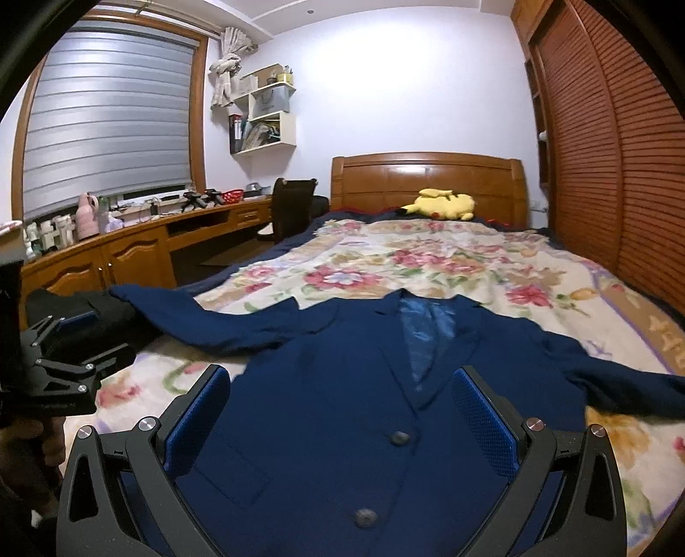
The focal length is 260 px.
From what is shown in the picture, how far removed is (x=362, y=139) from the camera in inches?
73.01

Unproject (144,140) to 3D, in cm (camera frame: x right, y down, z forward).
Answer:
(-127.3, -101.8, 120.4)

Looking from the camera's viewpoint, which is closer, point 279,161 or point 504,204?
point 504,204

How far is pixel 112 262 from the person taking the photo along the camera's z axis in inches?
30.71

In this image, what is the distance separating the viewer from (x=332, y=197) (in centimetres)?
201.5

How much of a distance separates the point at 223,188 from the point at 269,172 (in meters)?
0.472

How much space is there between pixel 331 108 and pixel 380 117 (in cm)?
42.2

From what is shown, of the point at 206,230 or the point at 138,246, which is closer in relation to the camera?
the point at 138,246

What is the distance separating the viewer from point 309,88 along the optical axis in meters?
1.808

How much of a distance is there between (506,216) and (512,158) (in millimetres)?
458

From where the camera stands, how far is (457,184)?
1.662 m

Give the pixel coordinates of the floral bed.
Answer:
(450, 262)

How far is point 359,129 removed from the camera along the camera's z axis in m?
1.834

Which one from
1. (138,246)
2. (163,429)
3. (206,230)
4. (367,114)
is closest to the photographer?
(163,429)

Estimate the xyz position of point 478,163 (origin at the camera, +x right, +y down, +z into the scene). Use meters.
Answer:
(0.982, -0.942, 1.585)

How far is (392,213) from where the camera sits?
1.668 metres

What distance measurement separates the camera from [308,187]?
1574 millimetres

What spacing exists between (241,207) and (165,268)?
2.390ft
